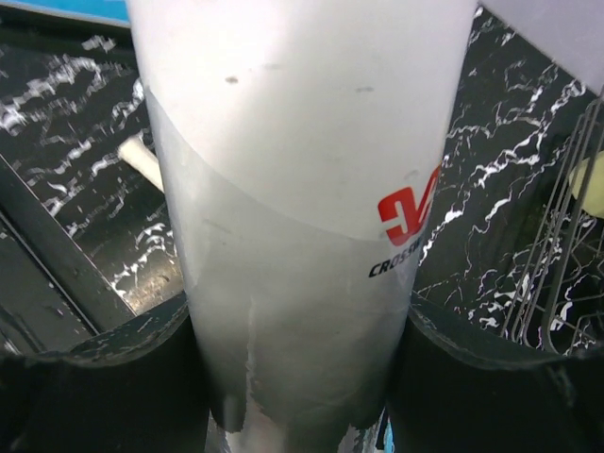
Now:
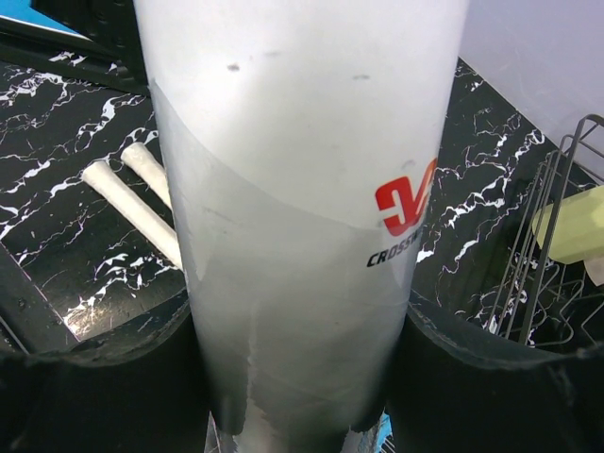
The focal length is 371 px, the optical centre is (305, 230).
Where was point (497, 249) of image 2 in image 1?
[531, 207]
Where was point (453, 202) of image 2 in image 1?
[483, 161]
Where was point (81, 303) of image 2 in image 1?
[126, 270]
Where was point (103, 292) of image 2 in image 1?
[144, 259]
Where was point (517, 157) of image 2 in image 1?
[554, 110]
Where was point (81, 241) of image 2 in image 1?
[122, 213]
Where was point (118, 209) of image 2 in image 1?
[153, 182]
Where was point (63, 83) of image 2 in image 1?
[97, 69]
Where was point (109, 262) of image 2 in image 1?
[148, 232]
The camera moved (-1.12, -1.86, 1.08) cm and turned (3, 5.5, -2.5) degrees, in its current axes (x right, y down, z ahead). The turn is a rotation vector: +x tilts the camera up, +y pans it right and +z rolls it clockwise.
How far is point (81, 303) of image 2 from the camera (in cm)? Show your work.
In image 1: (126, 270)
Lens distortion: small
With the camera's turn undone = (126, 270) rotated by (-3, -5.5, 2.5) degrees = (76, 283)
Disparity in y = 283 - 303 = -20 px
Pixels from centre = 283 - 230 = 53 px
Depth = (focal length × move down - pixels from centre × move ahead) / disparity = (371 × (-1.86) - 53 × 1.08) / (-20) = (-690.06 - 57.24) / (-20) = -747.3 / (-20) = 37.4 cm
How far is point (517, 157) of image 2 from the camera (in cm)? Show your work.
In image 1: (554, 110)
Lens distortion: small
With the camera's turn undone = (554, 110) rotated by (-3, -5.5, 2.5) degrees = (506, 147)
Disparity in x = 506 - 517 = -11 px
Pixels from centre = 506 - 305 = 201 px
Depth = (focal length × move right - pixels from centre × move ahead) / disparity = (371 × (-1.12) - 201 × 1.08) / (-11) = (-415.52 - 217.08) / (-11) = -632.6 / (-11) = 57.5 cm
